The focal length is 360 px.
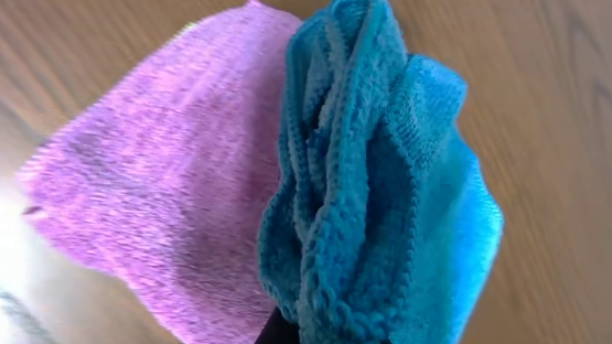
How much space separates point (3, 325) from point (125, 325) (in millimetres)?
51

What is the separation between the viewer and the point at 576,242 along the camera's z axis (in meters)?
0.374

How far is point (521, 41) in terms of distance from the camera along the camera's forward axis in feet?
1.080

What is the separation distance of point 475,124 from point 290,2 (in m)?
0.187

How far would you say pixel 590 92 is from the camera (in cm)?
38.3

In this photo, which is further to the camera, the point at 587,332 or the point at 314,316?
the point at 587,332

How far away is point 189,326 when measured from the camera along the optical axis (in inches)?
6.49

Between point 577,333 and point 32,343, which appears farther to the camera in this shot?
point 577,333

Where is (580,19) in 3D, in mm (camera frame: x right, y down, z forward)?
(298, -166, 373)

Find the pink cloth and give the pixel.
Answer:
(153,200)

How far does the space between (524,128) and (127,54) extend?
1.102 ft

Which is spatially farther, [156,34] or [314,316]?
[156,34]

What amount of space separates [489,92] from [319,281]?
0.303 m

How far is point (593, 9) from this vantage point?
384mm

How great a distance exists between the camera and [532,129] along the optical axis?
0.338 metres

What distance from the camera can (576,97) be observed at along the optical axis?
37.0cm

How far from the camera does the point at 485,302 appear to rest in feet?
1.028

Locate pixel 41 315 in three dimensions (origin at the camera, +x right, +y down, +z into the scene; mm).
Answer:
(-127, 69, 176)
